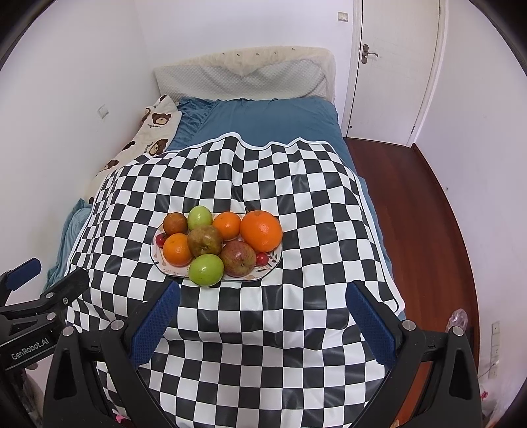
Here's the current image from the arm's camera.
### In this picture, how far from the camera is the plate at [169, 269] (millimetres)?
Roughly 370 millimetres from the viewpoint.

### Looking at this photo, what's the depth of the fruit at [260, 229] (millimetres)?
Its depth is about 372 millimetres.

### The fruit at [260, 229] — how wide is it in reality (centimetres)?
Just about 8.5 centimetres.

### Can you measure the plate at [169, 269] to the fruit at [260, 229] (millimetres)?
About 201 millimetres, straight-line.

